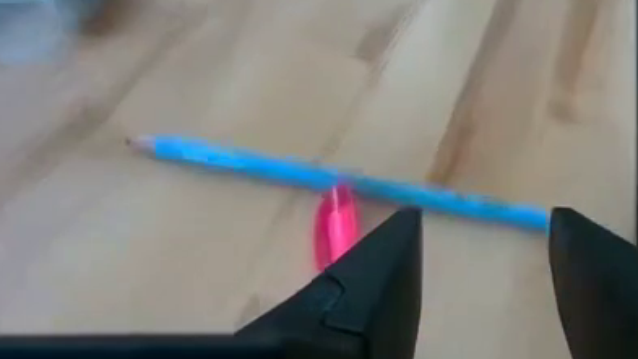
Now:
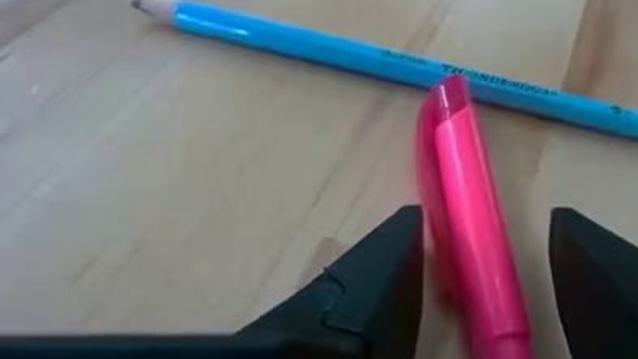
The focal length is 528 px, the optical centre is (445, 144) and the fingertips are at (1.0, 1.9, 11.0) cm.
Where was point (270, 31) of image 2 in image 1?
[217, 155]
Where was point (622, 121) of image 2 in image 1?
[465, 206]
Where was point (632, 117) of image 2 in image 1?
[471, 203]
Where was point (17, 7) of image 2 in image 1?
[42, 147]
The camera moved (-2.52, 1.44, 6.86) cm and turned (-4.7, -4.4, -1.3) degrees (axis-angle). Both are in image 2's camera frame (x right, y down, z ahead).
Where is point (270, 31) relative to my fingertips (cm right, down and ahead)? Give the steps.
Match in image 1: (217, 155)
Lens distortion: small
Corrected for the turn = (217, 155) rotated by (4.7, 4.4, 1.3) degrees = (264, 107)
Disparity in y = 107 - 31 = 76 px
Pixels from centre = 107 - 144 = -37 px
Depth = (focal length * move down - pixels from centre * move ahead) / disparity = (528 * 1.44 - (-37) * 6.86) / 76 = (760.32 - (-253.82)) / 76 = 1014.14 / 76 = 13.3 cm
Right of the camera = (x - centre x) * depth / focal length = (270 - 445) * 13.3 / 528 = -4.4 cm
Down from the camera = (y - centre y) * depth / focal length = (31 - 144) * 13.3 / 528 = -2.8 cm
Offset = (right, down, depth) - fingertips = (-4.4, -2.8, 13.3) - (1.0, 1.9, 11.0) = (-5.4, -4.7, 2.3) cm
If I closed now, would that point be between the fingertips? no
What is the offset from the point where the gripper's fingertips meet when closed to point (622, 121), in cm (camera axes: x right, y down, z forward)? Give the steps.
Match in image 1: (465, 206)
Lens distortion: small
Corrected for the turn = (465, 206) rotated by (4.7, 4.4, 1.3) degrees = (505, 164)
Disparity in x = 505 - 622 = -117 px
Pixels from centre = 505 - 445 = 60 px
Depth = (focal length * move right - pixels from centre * move ahead) / disparity = (528 * (-2.52) - 60 * 6.86) / (-117) = (-1330.56 - 411.6) / (-117) = -1742.16 / (-117) = 14.9 cm
Right of the camera = (x - centre x) * depth / focal length = (622 - 445) * 14.9 / 528 = 5.0 cm
Down from the camera = (y - centre y) * depth / focal length = (121 - 144) * 14.9 / 528 = -0.6 cm
Offset = (right, down, depth) - fingertips = (5.0, -0.6, 14.9) - (1.0, 1.9, 11.0) = (4.0, -2.5, 3.9) cm
If I closed now, would that point be between the fingertips? no
